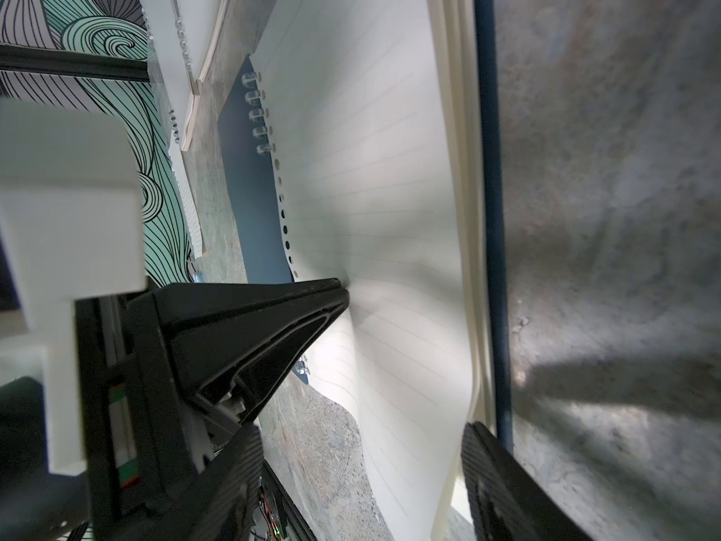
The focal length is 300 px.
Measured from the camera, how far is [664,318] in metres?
0.07

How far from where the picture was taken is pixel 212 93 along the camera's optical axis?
0.28 m

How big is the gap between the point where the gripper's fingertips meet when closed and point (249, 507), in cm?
3.6

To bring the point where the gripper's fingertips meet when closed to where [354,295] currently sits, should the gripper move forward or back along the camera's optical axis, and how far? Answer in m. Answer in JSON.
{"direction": "forward", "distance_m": 0.061}

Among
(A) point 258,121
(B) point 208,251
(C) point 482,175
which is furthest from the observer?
(B) point 208,251

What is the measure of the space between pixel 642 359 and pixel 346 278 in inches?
4.46

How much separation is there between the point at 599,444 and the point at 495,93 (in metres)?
0.10

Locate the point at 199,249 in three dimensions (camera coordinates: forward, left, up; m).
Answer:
(0.559, 0.301, 0.036)

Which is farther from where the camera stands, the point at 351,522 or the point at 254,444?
the point at 351,522

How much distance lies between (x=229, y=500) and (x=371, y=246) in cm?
9.5

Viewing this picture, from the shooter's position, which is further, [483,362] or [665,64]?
[483,362]

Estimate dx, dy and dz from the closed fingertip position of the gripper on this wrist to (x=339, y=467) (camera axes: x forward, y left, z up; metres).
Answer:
(0.134, 0.014, -0.088)

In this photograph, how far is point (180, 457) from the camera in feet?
0.31

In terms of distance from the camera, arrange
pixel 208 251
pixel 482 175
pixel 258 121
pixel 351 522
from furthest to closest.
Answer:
1. pixel 208 251
2. pixel 351 522
3. pixel 258 121
4. pixel 482 175

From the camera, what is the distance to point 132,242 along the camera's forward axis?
7.0 centimetres

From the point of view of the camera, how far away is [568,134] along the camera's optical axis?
77 millimetres

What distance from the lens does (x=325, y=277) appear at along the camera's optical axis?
0.583 feet

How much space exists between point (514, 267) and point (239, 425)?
12.7 centimetres

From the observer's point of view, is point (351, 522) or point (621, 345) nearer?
point (621, 345)

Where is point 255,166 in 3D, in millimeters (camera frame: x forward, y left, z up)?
(228, 80, 74)

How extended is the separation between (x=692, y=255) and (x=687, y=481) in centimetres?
5.0

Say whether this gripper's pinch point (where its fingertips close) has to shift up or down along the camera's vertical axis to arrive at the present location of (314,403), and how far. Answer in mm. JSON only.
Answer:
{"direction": "down", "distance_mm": 49}

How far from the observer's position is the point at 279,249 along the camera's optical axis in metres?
0.22

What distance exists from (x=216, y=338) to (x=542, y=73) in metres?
0.14

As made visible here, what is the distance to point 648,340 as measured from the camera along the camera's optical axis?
73 mm

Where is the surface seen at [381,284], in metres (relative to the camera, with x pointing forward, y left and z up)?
(0.136, -0.010, -0.006)

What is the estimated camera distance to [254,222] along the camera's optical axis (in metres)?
0.26
